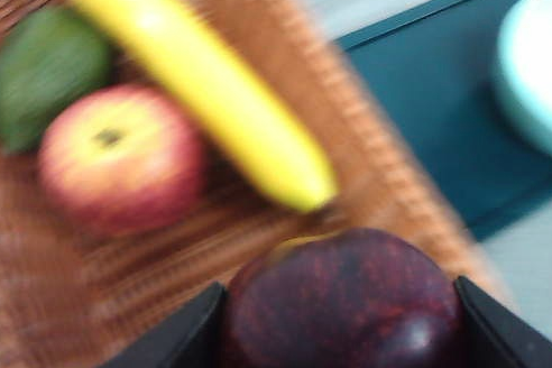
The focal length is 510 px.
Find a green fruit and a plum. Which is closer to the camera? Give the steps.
Green fruit: pixel (40, 71), depth ≈ 25.2 cm
Plum: pixel (345, 346), depth ≈ 8.9 cm
Compare the depths: 8.9 < 25.2
Answer: plum
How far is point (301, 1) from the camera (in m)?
0.37
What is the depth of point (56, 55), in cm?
25.6
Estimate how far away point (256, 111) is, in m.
0.27
